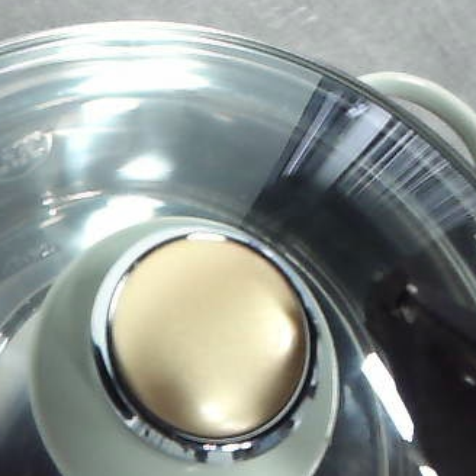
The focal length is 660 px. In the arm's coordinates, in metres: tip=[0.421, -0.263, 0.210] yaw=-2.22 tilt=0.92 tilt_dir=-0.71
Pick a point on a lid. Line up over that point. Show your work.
Lid: at (105, 158)
Going straight down, the gripper lands at: (149, 291)
Offset right in the picture ≈ -0.010 m
Offset up in the picture ≈ 0.081 m
Picture right, in the arm's axes = (cos(yaw), sin(yaw)) = (cos(-2.22), sin(-2.22)) = (-0.605, -0.797)
Picture up, in the arm's axes = (-sin(yaw), cos(yaw)) = (0.797, -0.605)
Move = offset right · picture right + offset up · picture up = -0.010 · (-0.605, -0.797) + 0.081 · (0.797, -0.605) = (0.071, -0.041) m
New position = tip + move = (0.421, -0.263) + (0.071, -0.041) = (0.492, -0.304) m
Length of the move = √(0.071² + (-0.041)²) = 0.082 m
Lined up before the move (within 0.02 m)? 0.082 ≥ 0.02, so no
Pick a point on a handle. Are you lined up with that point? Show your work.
Handle: at (405, 86)
Going straight down, the gripper lands at: (149, 291)
Offset right in the picture ≈ 0.107 m
Offset up in the picture ≈ 0.115 m
Picture right, in the arm's axes = (cos(yaw), sin(yaw)) = (cos(-2.22), sin(-2.22)) = (-0.605, -0.797)
Picture up, in the arm's axes = (-sin(yaw), cos(yaw)) = (0.797, -0.605)
Move = offset right · picture right + offset up · picture up = 0.107 · (-0.605, -0.797) + 0.115 · (0.797, -0.605) = (0.027, -0.155) m
New position = tip + move = (0.421, -0.263) + (0.027, -0.155) = (0.448, -0.418) m
Length of the move = √(0.027² + (-0.155)²) = 0.157 m
Lined up (within 0.02 m)? 0.157 ≥ 0.02, so no
